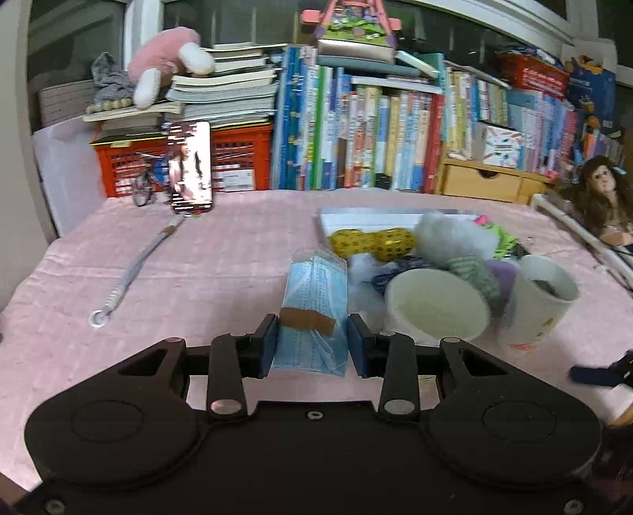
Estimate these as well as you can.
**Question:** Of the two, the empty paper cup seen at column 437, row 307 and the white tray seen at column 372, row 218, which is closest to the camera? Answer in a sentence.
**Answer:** Between the empty paper cup seen at column 437, row 307 and the white tray seen at column 372, row 218, the one closer to the camera is the empty paper cup.

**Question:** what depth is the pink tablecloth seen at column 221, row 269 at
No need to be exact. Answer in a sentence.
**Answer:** The range from the camera to the pink tablecloth seen at column 221, row 269 is 352 millimeters.

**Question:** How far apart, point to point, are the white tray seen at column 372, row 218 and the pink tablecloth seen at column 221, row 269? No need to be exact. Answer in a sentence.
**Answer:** The white tray seen at column 372, row 218 and the pink tablecloth seen at column 221, row 269 are 237 millimeters apart.

